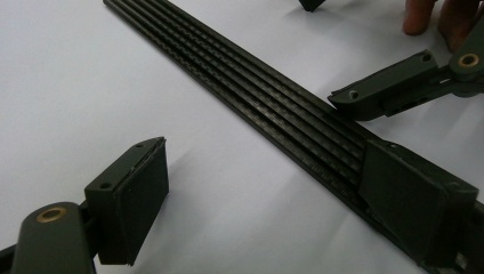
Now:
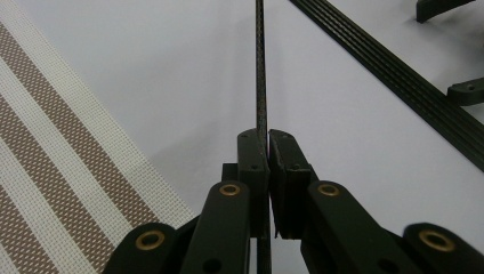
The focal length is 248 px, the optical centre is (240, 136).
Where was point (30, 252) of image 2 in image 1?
out of view
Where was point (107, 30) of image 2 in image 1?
out of view
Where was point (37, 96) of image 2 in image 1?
out of view
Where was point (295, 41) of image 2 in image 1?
[112, 62]
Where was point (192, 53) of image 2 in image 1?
out of view
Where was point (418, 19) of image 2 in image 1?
[305, 8]
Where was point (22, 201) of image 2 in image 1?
out of view
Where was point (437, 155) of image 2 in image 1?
[318, 210]
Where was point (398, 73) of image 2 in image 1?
[263, 85]
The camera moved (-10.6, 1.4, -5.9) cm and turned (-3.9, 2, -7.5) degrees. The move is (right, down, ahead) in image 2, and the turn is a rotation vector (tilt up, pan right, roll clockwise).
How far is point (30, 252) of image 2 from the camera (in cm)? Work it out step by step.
Match in image 1: out of view, so can't triangulate
Depth by eye ≈ 11.1 cm
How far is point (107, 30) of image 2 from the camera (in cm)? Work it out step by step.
Match in image 1: out of view, so can't triangulate
Depth by eye ≈ 16.4 cm
